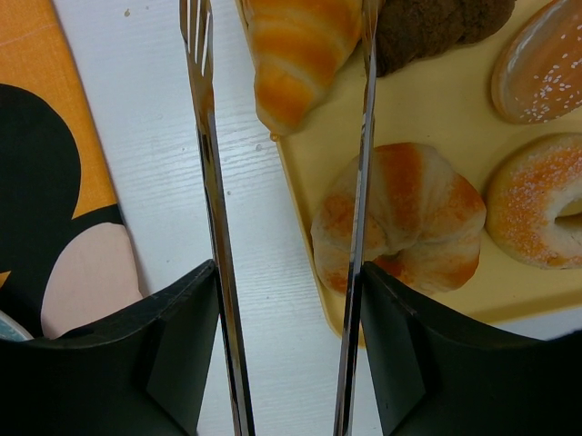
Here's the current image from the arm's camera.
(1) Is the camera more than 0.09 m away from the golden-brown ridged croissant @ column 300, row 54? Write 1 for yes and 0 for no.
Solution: 1
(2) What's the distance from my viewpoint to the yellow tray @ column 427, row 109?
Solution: 0.23 m
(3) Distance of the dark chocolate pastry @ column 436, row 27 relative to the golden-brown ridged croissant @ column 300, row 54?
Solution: 0.08 m
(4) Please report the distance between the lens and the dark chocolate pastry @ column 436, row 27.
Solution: 0.20 m
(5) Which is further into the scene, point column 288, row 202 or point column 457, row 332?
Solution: point column 288, row 202
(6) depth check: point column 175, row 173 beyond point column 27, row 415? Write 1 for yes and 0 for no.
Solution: 1
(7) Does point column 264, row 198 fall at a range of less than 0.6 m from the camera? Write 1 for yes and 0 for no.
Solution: 1
